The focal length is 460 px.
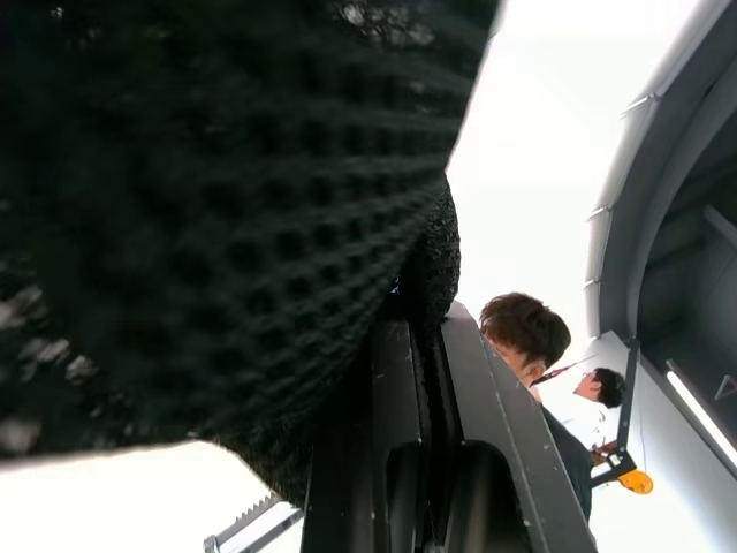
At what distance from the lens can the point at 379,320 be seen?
0.245ft

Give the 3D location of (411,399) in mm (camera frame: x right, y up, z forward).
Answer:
(6, -17, 64)

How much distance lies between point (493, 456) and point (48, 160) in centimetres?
6.7

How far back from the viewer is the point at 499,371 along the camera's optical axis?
70 millimetres

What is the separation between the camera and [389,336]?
7.1cm

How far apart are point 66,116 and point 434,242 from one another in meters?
0.05

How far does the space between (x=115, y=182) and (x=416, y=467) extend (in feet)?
0.17

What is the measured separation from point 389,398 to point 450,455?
0.01 m

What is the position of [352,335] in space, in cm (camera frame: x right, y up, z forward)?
(-0.2, -0.9, 7.1)

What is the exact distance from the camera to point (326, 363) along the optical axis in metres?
0.07

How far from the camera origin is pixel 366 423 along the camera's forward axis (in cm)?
6.3

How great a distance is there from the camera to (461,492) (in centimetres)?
6.2

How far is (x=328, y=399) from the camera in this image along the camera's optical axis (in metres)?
0.07

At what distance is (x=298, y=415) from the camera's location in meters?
0.07

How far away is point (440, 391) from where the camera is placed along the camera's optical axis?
6.6cm

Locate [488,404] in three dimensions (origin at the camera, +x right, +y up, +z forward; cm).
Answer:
(1.7, -1.8, 6.5)
